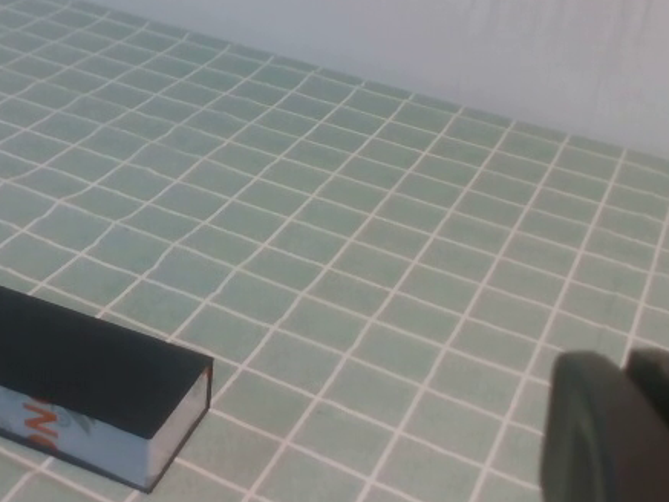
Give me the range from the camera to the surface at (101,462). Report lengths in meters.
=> 0.463 meters.
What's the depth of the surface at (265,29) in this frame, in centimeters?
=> 91.5 centimeters.
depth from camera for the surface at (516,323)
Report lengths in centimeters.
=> 65.3 centimeters.
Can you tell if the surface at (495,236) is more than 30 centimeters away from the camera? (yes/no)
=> Yes.
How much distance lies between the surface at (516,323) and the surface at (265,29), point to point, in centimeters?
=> 42.2 centimeters.
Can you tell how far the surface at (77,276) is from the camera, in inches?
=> 24.8 inches.
